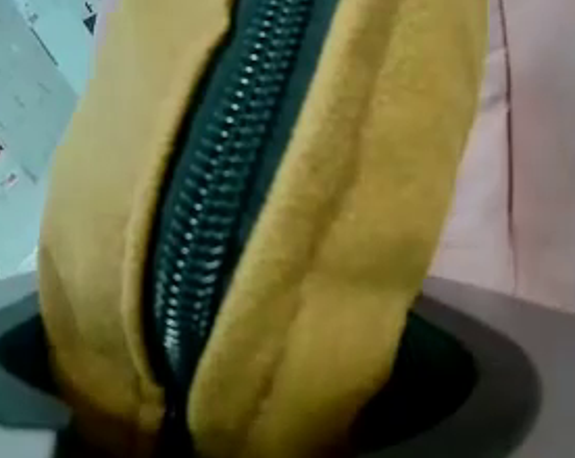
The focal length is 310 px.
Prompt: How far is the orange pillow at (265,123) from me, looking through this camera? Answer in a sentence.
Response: The z-distance from the camera to the orange pillow at (265,123) is 64mm.

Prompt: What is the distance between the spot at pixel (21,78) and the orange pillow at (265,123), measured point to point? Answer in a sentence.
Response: Going straight from the spot at pixel (21,78) to the orange pillow at (265,123) covers 3589mm.

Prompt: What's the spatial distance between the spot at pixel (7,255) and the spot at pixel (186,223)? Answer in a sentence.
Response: In the real scene, the spot at pixel (7,255) and the spot at pixel (186,223) are separated by 2881mm, point to point.

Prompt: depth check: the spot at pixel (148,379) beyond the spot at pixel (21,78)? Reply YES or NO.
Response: NO

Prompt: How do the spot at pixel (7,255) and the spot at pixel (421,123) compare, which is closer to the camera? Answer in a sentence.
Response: Of the two, the spot at pixel (7,255) and the spot at pixel (421,123), the one nearest the camera is the spot at pixel (421,123).

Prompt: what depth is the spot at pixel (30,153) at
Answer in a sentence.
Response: Seen from the camera, the spot at pixel (30,153) lies at a depth of 2453mm.

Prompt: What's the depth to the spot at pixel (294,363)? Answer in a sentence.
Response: The camera depth at the spot at pixel (294,363) is 82mm.

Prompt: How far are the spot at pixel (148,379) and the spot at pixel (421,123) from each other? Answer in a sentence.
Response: The segment joining the spot at pixel (148,379) and the spot at pixel (421,123) has a length of 95mm.

